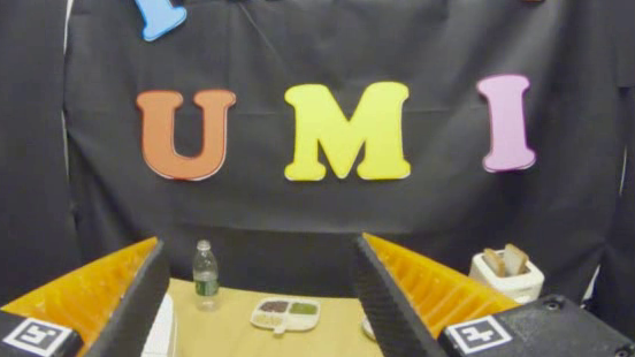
So how far away from us is the spot at pixel (523, 95) in this picture? Round it.

95 cm

How far is the spot at pixel (515, 189) from me, looking through this camera? Round it.

98 cm

Between the spot at pixel (515, 189) and the spot at pixel (417, 328), what's the distance? Round it.

105 cm

Tell me the distance between the camera and the spot at pixel (465, 98). Round it.

98 cm

distance the spot at pixel (335, 326) and the spot at pixel (453, 339)
Round it.

83 cm

Could you figure out which of the spot at pixel (335, 326) and the spot at pixel (453, 339) is farther away?

The spot at pixel (335, 326)

